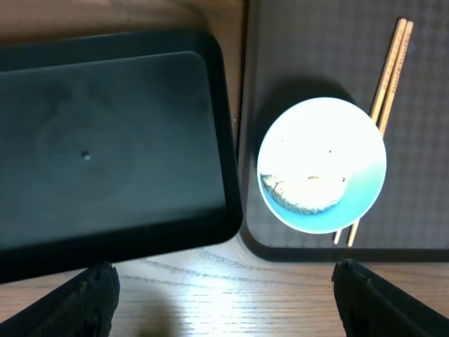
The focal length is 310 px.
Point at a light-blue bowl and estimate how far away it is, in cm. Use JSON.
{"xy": [325, 121], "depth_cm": 28.6}
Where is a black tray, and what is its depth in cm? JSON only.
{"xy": [79, 173], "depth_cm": 28.8}
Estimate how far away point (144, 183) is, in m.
0.296
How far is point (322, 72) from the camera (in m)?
0.308
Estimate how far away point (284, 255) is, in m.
0.320
